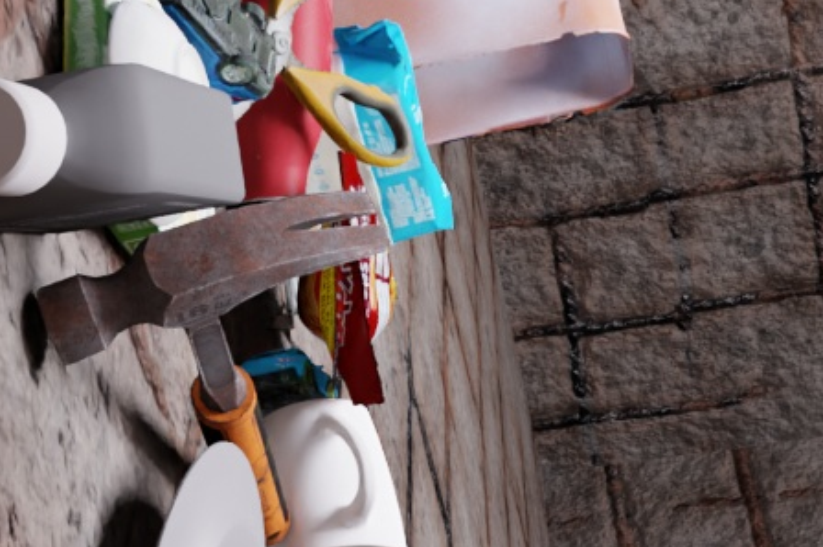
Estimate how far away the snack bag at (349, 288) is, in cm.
100.7
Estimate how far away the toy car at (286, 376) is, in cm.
97.7
